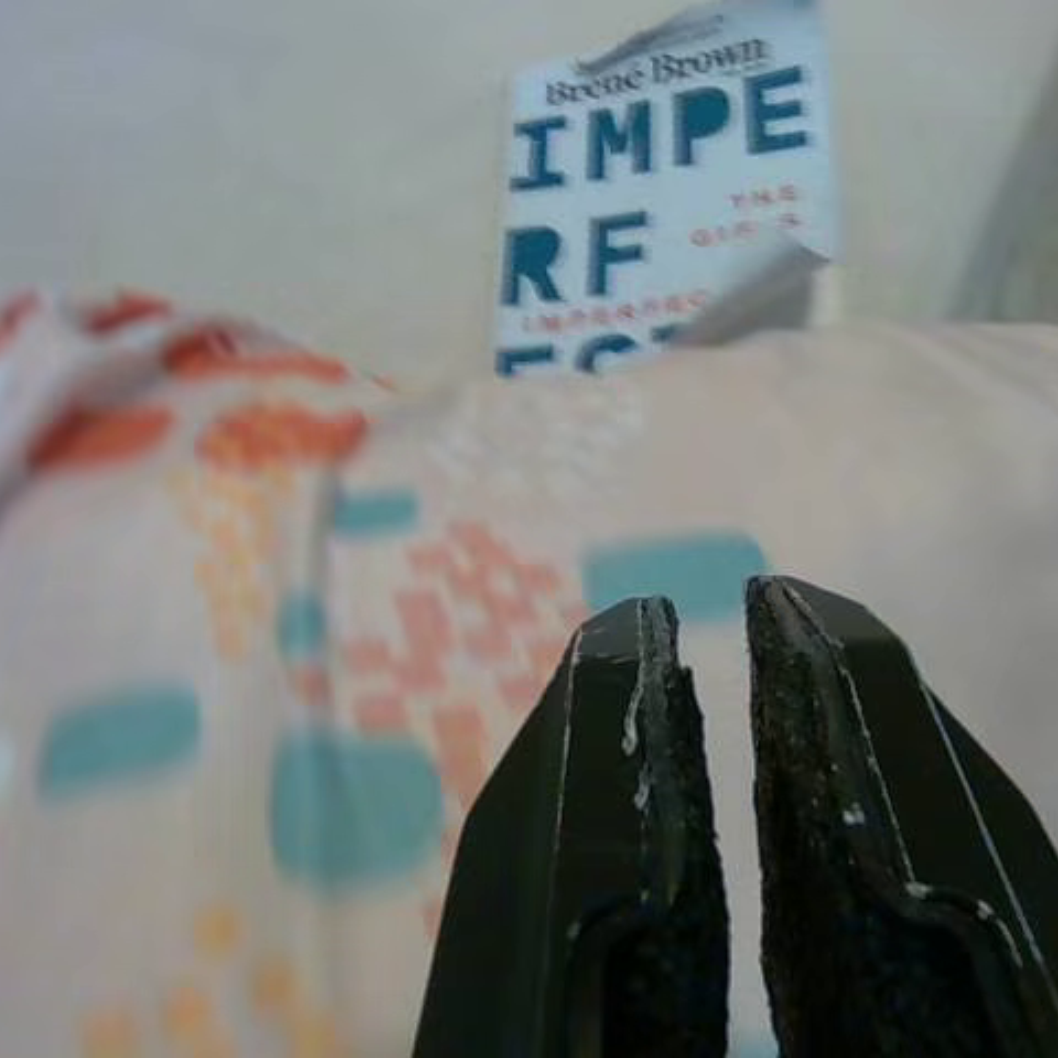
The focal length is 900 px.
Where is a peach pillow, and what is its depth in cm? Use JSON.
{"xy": [422, 730], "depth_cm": 16.5}
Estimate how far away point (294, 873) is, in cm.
14.8
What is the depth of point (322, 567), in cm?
18.8
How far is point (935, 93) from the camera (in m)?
0.38
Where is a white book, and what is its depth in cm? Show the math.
Location: (662, 186)
Opposite edges: (505, 194), (831, 174)
Span in pixels = √((831 − 505)² + (194 − 174)²) = 327 px
Actual span ≈ 13.3 cm
Distance from the camera = focal length × actual span / span in pixels = 900 × 13.3 / 327 = 36.6 cm
